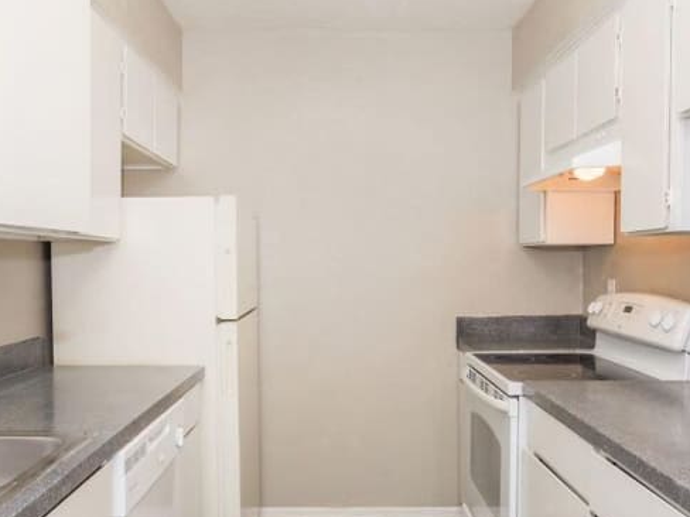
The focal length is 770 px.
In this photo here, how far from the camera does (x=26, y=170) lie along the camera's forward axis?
6.18 feet

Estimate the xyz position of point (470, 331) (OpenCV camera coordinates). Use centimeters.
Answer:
(62, 37, 379)

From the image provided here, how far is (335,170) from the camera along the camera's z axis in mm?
3844

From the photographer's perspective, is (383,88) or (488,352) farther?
(383,88)

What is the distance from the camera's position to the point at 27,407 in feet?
6.64

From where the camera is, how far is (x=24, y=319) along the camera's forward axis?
8.85ft

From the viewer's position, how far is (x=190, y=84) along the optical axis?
3.86 m

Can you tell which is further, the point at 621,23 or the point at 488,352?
the point at 488,352

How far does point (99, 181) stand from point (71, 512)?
1.26 metres

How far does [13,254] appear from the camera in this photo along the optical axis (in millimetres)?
2624

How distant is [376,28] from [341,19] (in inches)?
8.2

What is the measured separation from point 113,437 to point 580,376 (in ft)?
4.88

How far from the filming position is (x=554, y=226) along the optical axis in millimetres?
3390

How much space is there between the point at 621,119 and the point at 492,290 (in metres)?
1.52

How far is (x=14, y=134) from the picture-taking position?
1835 mm

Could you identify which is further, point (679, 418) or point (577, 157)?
point (577, 157)

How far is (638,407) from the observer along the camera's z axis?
6.21 ft

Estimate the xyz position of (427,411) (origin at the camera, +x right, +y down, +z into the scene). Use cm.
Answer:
(42, 77, 380)

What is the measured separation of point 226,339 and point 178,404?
48cm

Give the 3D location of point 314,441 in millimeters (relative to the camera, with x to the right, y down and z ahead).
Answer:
(-151, 920, 3781)

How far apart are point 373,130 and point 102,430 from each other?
2.44 meters

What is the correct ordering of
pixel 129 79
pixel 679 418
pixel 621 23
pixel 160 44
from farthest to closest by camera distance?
pixel 160 44 > pixel 129 79 > pixel 621 23 > pixel 679 418

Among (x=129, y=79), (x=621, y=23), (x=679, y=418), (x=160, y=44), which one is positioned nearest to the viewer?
(x=679, y=418)
